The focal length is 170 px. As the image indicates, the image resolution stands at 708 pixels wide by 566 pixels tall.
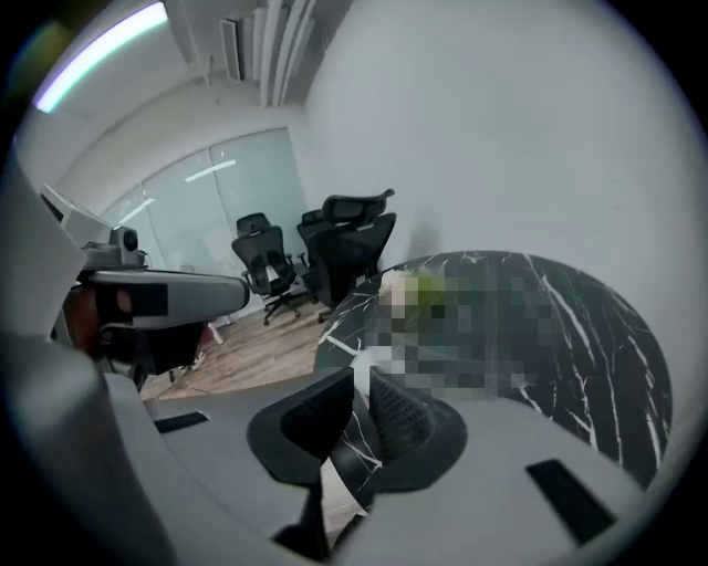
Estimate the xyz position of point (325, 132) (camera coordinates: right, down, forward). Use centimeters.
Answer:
(-35.6, -172.2, 146.7)

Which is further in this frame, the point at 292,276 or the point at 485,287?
the point at 292,276

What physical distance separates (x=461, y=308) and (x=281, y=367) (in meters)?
1.449

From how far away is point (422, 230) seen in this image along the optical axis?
95.8 centimetres

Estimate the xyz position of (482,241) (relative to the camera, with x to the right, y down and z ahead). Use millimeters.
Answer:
(566, -198, 638)

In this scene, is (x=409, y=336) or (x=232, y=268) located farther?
(x=232, y=268)

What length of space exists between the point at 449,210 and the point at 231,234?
101.68 inches

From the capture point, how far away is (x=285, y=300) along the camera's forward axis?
2.228 metres

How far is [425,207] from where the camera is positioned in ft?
2.826

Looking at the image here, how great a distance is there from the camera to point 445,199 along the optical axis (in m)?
0.730

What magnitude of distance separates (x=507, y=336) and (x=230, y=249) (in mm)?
2820

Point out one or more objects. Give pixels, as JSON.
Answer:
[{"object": "table", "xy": [597, 320]}]

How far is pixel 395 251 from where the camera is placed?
1287 mm

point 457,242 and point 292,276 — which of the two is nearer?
point 457,242

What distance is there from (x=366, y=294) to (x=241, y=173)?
261.1 cm

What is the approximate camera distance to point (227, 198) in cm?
180.0

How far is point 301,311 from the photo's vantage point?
6.772ft

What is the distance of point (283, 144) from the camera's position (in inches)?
73.81
